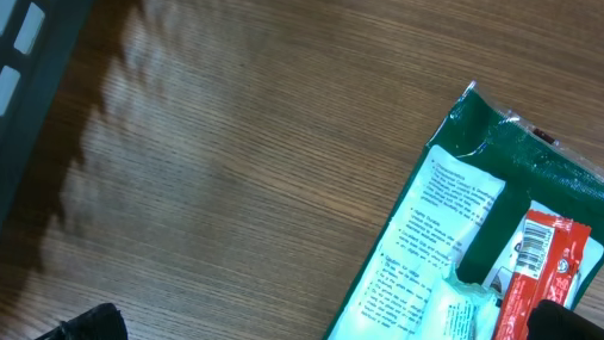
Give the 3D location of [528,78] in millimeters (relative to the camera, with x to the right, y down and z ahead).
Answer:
(158, -64, 262)

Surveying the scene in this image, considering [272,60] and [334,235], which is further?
[272,60]

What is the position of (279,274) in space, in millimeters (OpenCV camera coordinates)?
(-14, 68, 248)

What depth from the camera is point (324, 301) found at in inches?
9.61

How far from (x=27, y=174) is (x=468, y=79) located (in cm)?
30.3

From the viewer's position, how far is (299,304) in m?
0.24

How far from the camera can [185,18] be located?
27.8 cm

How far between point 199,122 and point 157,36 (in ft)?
0.22

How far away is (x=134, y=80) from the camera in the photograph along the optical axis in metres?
0.27

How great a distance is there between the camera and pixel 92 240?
0.842 ft

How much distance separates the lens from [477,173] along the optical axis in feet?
0.79

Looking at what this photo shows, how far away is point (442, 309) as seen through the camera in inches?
8.14

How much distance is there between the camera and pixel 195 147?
0.863 feet

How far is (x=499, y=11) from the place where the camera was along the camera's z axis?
27.0 centimetres

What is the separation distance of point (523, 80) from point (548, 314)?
0.758ft

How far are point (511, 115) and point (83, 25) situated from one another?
301mm

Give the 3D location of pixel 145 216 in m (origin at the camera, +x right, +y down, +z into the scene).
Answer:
(-0.101, 0.031, 0.257)

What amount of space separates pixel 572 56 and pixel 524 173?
0.318ft

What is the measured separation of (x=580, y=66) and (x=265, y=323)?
0.916 feet

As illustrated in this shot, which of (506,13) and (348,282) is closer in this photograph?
(348,282)
